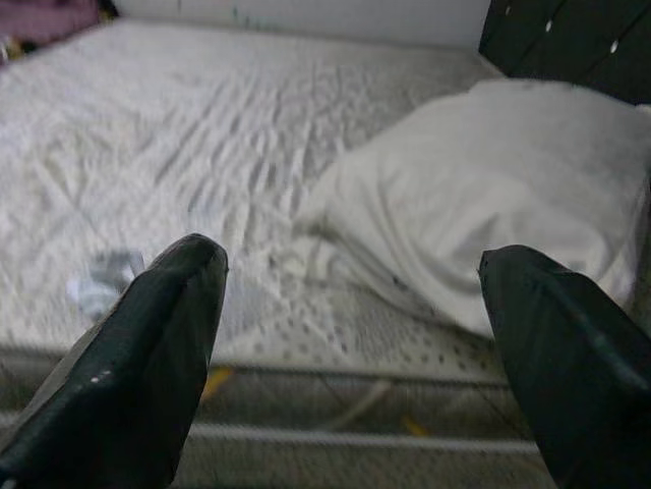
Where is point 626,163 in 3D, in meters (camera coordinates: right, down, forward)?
(0.313, -0.082, 0.430)

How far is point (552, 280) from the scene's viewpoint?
76 mm

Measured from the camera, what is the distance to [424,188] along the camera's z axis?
1.266 ft

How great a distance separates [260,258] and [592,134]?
39.2cm

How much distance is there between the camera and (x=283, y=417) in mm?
381

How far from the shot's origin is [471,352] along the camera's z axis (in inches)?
15.90

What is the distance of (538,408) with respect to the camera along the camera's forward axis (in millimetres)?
78

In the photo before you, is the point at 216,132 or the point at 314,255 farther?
the point at 216,132

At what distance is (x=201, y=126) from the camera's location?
764 mm

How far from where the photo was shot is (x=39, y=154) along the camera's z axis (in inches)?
25.34

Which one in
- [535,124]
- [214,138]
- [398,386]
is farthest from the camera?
[214,138]

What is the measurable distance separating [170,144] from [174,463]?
0.698m

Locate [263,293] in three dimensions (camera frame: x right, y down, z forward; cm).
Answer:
(-6.4, 5.5, 43.9)

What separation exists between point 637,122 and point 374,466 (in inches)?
21.15

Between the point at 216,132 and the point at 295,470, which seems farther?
the point at 216,132

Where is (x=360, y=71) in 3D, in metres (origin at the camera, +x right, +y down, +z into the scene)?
(0.097, -0.463, 1.129)

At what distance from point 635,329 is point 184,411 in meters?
0.076

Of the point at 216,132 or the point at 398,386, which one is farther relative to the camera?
the point at 216,132

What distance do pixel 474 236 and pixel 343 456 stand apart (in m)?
0.248

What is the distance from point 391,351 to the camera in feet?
1.303

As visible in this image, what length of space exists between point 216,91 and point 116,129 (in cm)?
26.3

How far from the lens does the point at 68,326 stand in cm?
39.0

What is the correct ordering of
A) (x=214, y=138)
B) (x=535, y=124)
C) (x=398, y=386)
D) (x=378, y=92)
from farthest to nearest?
(x=378, y=92) → (x=214, y=138) → (x=535, y=124) → (x=398, y=386)
